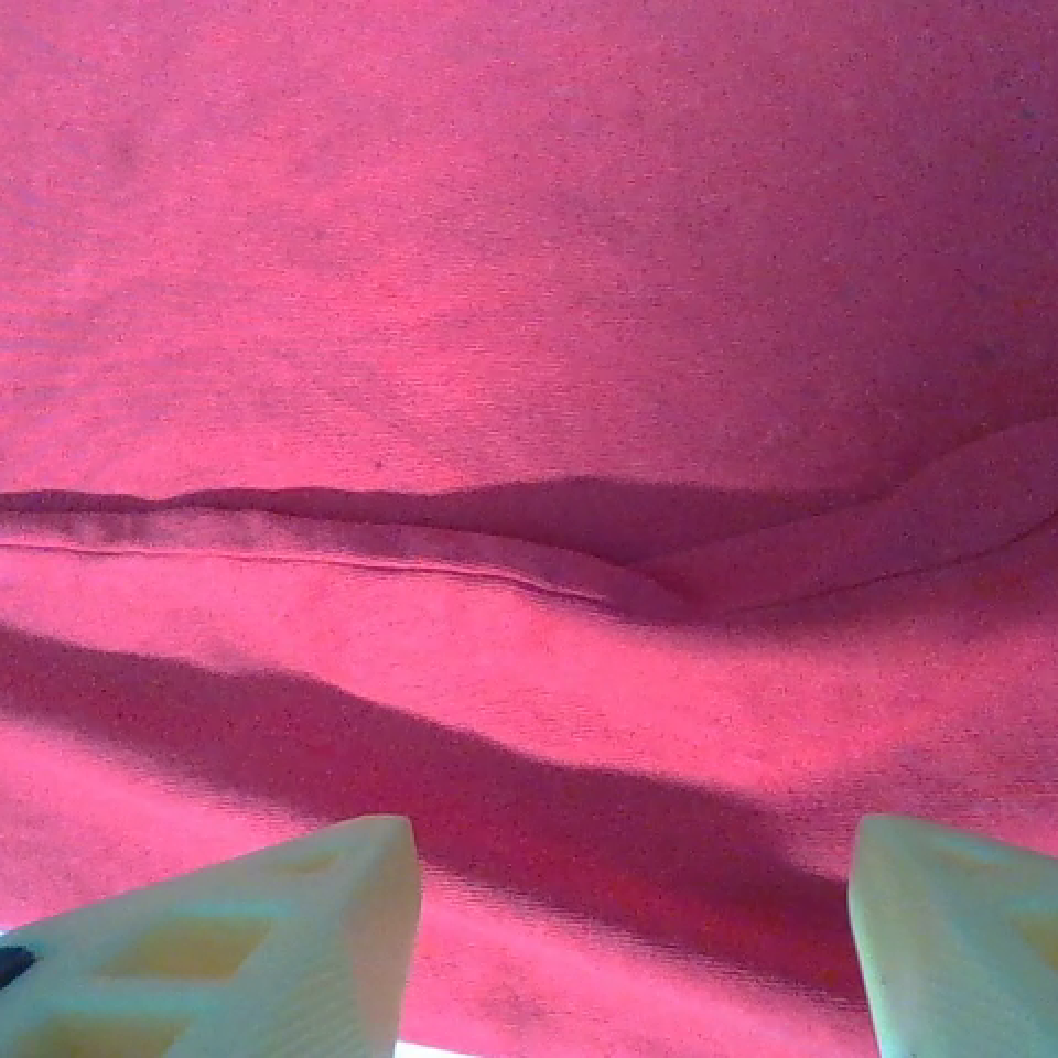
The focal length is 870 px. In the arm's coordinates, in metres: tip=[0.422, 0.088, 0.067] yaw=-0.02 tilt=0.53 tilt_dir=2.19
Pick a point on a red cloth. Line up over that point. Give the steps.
Red cloth: pixel (624, 441)
Where the gripper would land: (740, 731)
Offset right in the picture: about -0.020 m
Offset up in the picture: about 0.050 m
Picture right, in the arm's axes = (cos(yaw), sin(yaw)) = (cos(-0.02), sin(-0.02)) = (1.000, -0.020)
Picture up, in the arm's axes = (-sin(yaw), cos(yaw)) = (0.020, 1.000)
Move = offset right * picture right + offset up * picture up = -0.020 * (1.000, -0.020) + 0.050 * (0.020, 1.000) = (-0.019, 0.050) m
Target = tip + move = (0.422, 0.088) + (-0.019, 0.050) = (0.403, 0.138) m
Length of the move = sqrt((-0.019)^2 + 0.050^2) = 0.053 m
Lined up already (within 0.02 m)? 0.053 >= 0.02, so no
